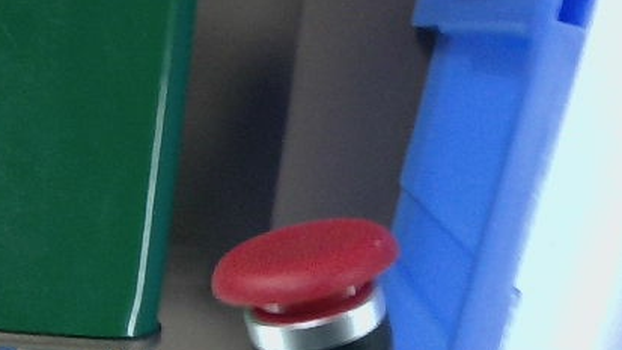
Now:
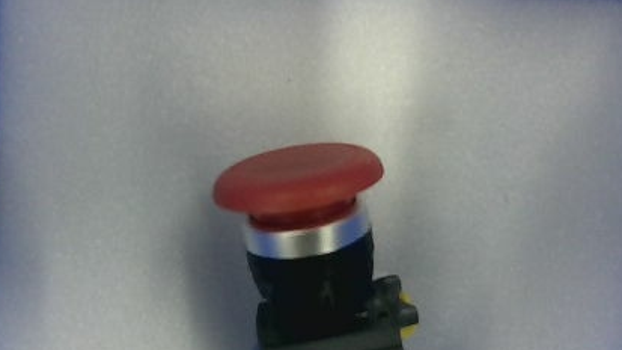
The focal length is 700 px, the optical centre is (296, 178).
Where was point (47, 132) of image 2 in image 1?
hidden
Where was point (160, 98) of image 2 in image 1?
out of view
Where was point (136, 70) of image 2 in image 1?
out of view
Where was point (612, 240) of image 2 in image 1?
out of view
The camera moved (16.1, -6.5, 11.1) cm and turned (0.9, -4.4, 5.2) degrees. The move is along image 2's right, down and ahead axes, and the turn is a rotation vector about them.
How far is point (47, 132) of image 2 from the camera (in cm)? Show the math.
In image 1: hidden, so can't triangulate
Depth by eye ≈ 17.3 cm
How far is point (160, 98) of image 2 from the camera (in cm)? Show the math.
In image 1: out of view, so can't triangulate
Depth by eye ≈ 17.4 cm
